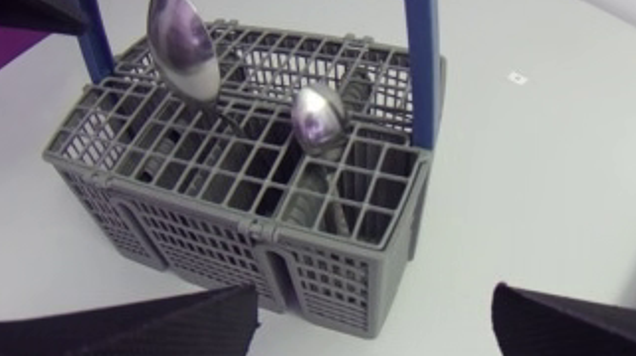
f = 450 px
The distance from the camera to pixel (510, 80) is forty-three centimetres.
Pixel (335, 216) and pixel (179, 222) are eight centimetres apart.
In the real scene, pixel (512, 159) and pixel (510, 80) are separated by twelve centimetres, point to point.
